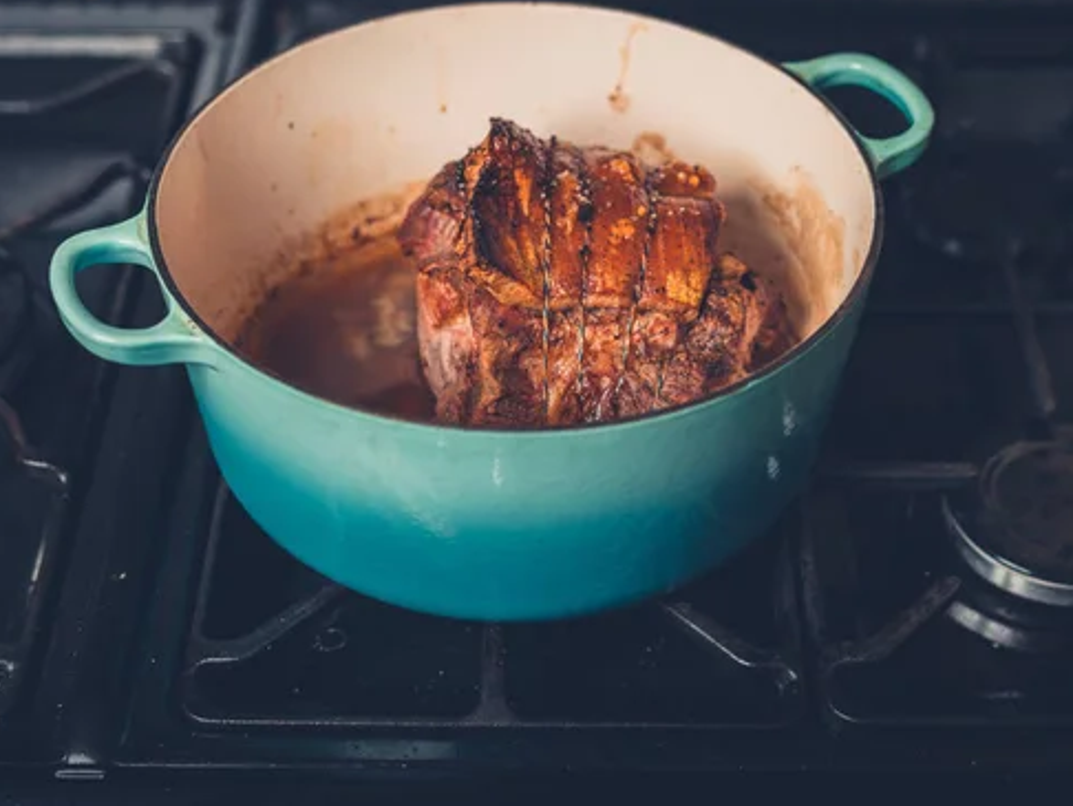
**checking depth order, the burner cap located at <1060, 517> or the pot rim nearer the camera?**
The pot rim is closest.

**Let me know the length of the scored meat crust. Report lengths in cm.**
close to 14.1 centimeters

**Tell me how far into the scene the scored meat crust sits, measured from the camera. Report lengths in cm.**
Somewhere near 87.7 centimeters.

**What's the overall length of the pot rim (cm)?**
I'd say 23.5 centimeters.

